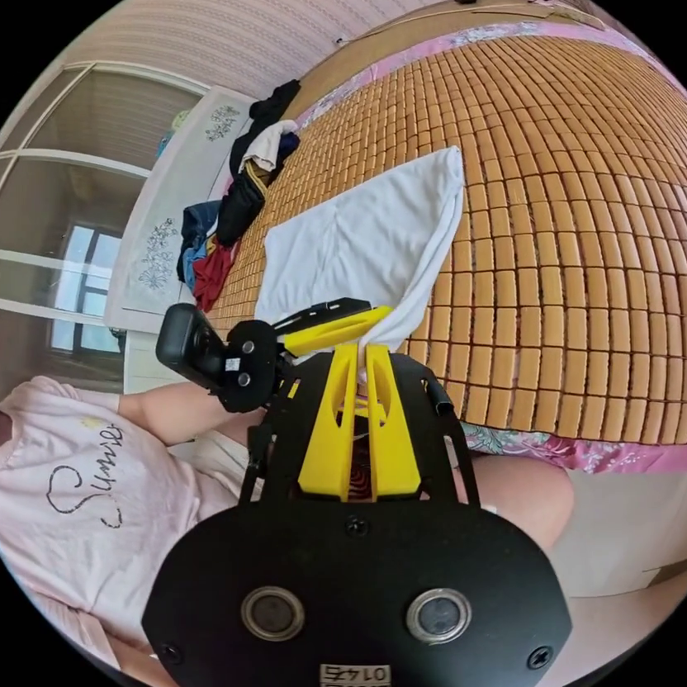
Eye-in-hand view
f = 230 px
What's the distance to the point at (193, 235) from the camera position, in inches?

34 inches

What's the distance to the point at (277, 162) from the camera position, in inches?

25 inches

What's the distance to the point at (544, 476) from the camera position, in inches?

6 inches

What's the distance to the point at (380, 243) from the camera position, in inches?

13 inches

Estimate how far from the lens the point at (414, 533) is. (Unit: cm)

4 centimeters

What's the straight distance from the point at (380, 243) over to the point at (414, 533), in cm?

34 centimeters

